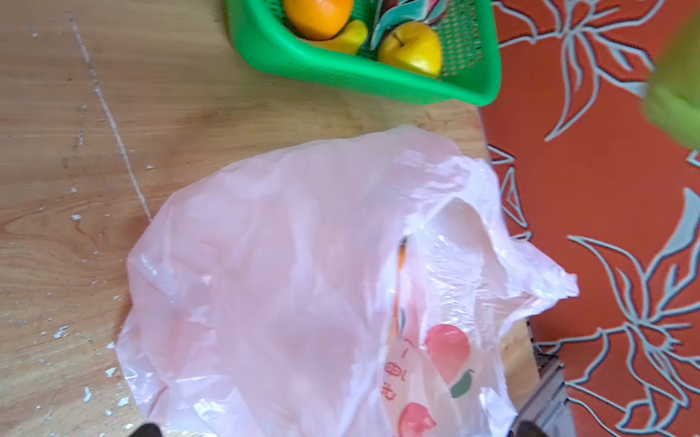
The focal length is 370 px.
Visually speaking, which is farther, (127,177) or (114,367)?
(127,177)

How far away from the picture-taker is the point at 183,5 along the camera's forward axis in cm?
34.0

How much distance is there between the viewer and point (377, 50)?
49.3 centimetres

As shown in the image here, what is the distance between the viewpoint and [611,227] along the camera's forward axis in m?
0.629

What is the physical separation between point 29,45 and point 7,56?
16mm

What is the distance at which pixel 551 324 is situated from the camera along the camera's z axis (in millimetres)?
721

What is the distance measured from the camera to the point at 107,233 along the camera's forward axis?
269 mm

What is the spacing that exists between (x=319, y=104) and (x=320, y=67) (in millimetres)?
115

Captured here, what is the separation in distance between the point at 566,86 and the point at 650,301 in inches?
13.78

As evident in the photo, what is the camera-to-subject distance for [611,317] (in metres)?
0.649

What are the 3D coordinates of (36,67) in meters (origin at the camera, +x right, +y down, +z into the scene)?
(-0.225, -0.101, 0.258)

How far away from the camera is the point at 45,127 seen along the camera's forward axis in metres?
0.255

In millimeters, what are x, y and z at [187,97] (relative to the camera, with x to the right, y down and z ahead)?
(-146, -101, 328)

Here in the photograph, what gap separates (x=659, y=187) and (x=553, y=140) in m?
0.164

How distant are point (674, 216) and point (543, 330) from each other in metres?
0.282

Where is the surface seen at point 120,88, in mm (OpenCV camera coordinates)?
(-185, -97, 292)

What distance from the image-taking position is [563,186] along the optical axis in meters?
0.671

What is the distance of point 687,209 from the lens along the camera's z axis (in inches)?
22.08

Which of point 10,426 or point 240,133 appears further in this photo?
point 240,133

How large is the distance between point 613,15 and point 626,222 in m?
0.295

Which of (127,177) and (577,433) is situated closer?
(127,177)

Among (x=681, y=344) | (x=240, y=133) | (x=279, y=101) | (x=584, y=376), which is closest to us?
(x=240, y=133)

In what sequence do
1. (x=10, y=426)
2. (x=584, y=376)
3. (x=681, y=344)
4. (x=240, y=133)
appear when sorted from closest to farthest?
(x=10, y=426)
(x=240, y=133)
(x=681, y=344)
(x=584, y=376)
